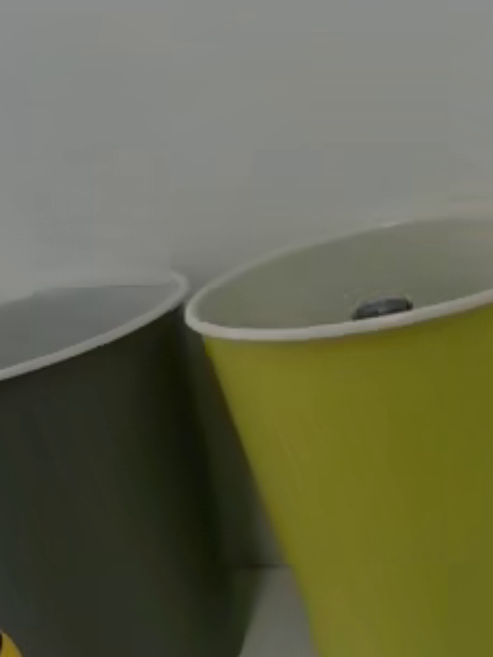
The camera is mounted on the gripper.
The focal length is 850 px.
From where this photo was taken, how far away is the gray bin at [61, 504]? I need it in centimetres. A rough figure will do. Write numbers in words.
forty-two centimetres
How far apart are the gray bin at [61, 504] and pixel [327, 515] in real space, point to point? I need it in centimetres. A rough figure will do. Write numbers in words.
thirteen centimetres
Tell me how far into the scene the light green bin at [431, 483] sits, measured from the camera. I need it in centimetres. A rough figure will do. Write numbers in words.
thirty-six centimetres
